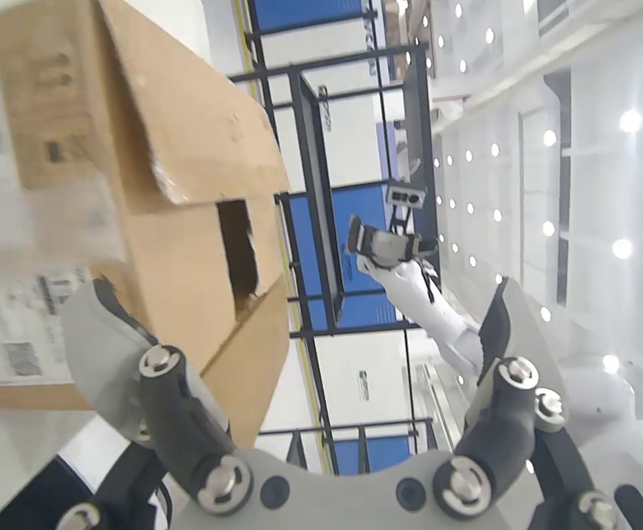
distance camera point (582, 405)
approx. 42 cm
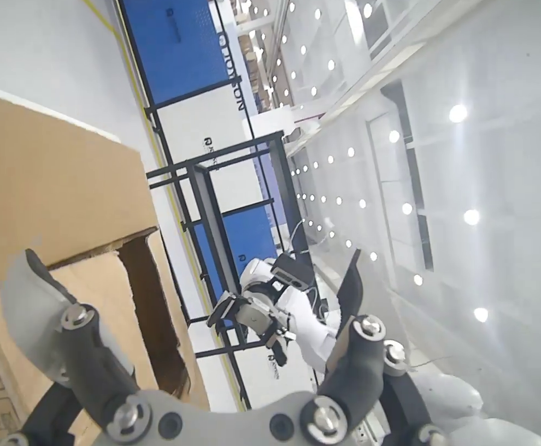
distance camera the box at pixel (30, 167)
approx. 16 cm
